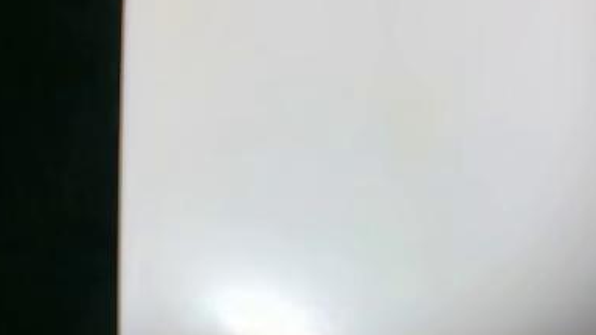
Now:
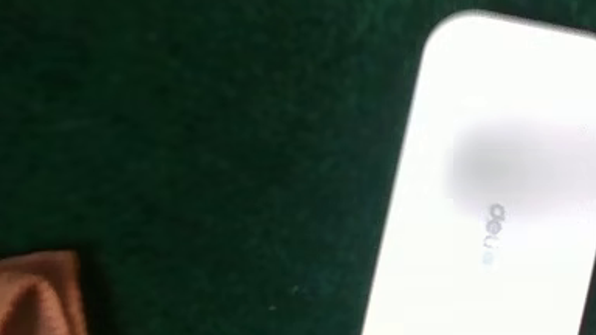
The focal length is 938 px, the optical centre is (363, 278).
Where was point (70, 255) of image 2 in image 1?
out of view
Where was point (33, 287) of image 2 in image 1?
out of view
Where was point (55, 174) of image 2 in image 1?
out of view
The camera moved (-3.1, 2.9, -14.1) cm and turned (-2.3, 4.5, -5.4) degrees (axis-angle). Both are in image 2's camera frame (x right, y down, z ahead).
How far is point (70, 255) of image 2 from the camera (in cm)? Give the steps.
Same point in image 1: out of view, so can't triangulate
Estimated depth ≈ 29.2 cm
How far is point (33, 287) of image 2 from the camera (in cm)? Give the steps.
Same point in image 1: out of view, so can't triangulate
Estimated depth ≈ 28.0 cm
